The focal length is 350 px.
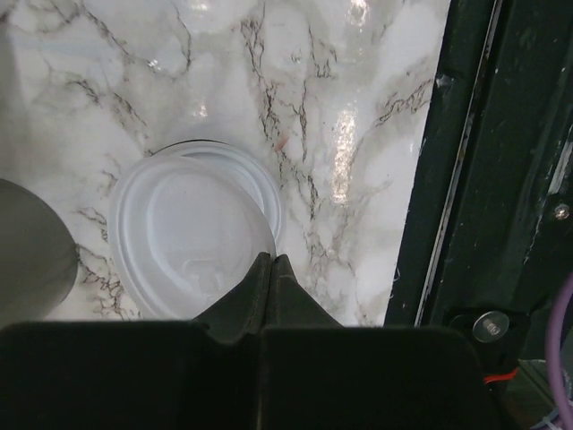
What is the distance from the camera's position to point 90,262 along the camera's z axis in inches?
9.31

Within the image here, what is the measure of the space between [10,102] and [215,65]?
11.8 cm

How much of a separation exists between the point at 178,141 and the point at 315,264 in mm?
124

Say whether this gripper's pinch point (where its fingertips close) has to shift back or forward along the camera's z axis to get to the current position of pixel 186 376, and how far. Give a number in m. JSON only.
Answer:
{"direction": "back", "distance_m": 0.112}

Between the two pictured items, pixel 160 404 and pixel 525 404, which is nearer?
pixel 160 404

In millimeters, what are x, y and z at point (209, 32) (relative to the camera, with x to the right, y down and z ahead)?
(-44, -104, 194)

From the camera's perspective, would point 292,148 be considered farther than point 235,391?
Yes

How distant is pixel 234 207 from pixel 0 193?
0.497 ft

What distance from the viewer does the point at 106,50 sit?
192 millimetres

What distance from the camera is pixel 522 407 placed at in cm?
32.3

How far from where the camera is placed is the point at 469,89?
222mm

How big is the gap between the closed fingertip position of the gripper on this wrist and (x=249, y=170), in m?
0.087

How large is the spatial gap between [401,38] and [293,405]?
222 mm

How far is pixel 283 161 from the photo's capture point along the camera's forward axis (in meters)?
0.223

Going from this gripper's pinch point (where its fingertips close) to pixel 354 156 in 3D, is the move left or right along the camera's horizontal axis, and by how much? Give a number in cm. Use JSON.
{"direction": "right", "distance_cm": 4.8}

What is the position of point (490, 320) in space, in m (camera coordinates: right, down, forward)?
(0.163, 0.082, 0.282)

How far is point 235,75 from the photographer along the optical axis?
0.665 feet

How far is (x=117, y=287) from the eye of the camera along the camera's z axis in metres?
0.245

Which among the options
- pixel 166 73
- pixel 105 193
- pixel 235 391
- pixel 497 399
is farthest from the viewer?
pixel 497 399

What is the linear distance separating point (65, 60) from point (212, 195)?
0.124 m

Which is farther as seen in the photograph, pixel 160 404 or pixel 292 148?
pixel 292 148

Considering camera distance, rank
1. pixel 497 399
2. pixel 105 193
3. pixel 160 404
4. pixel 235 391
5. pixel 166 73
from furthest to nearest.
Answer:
pixel 497 399, pixel 105 193, pixel 166 73, pixel 235 391, pixel 160 404

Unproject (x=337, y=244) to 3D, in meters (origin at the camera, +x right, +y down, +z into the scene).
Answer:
(0.034, 0.017, 0.248)

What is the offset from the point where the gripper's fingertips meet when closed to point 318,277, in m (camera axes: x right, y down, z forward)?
(0.028, 0.023, 0.107)

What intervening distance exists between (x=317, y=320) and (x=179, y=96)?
171mm

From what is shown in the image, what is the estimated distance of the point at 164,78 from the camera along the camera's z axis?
20.0cm

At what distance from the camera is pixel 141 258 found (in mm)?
171
